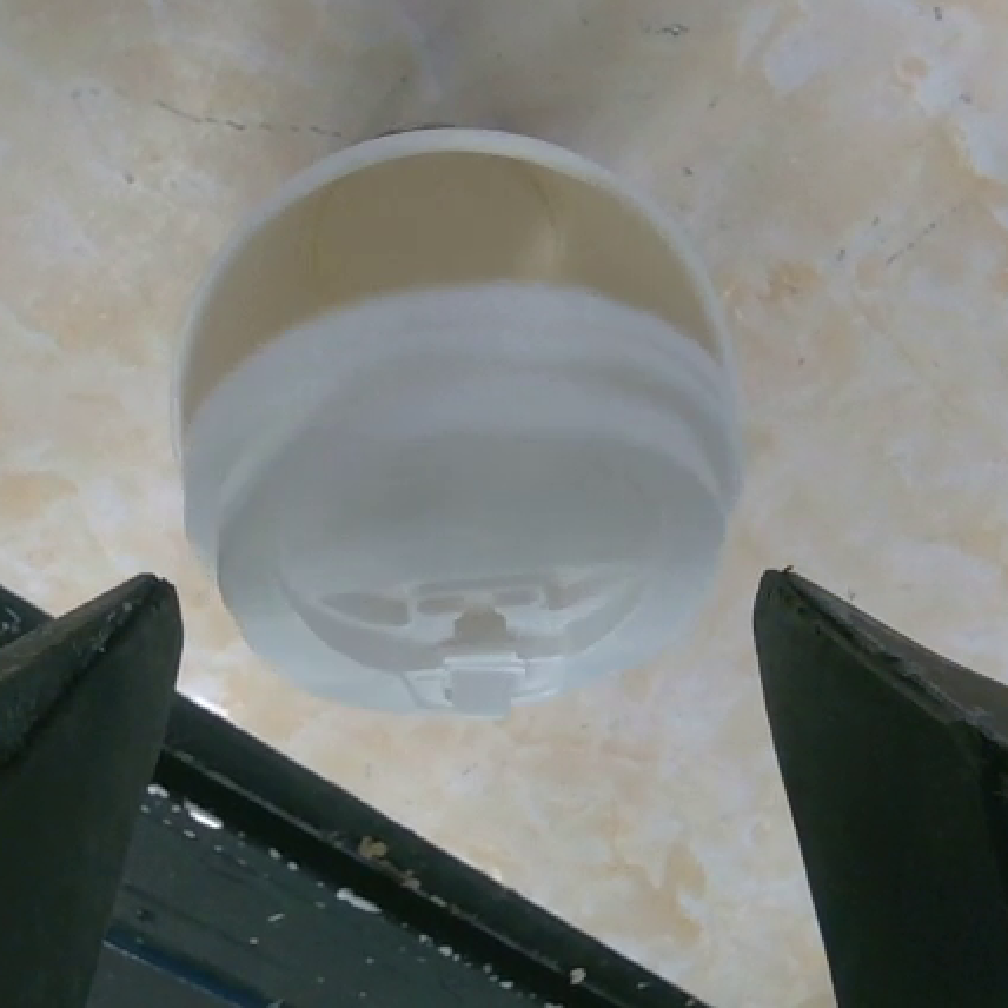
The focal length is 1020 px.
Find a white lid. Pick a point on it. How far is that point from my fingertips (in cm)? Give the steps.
Where the fingertips would meet: at (465, 590), depth ≈ 14.9 cm
White lid: at (460, 455), depth ≈ 14.0 cm
Ahead = object depth − fingertip depth = 14.0 − 14.9 = -0.9 cm
Right of the fingertips ≈ 0.0 cm
Down from the fingertips ≈ -2.0 cm
Total distance = √(ahead² + right² + down²) = √((-0.9)² + 0.0² + (-2.0)²) = 2.2 cm
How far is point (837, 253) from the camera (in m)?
0.267
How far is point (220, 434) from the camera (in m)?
0.145
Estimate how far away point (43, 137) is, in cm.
23.9
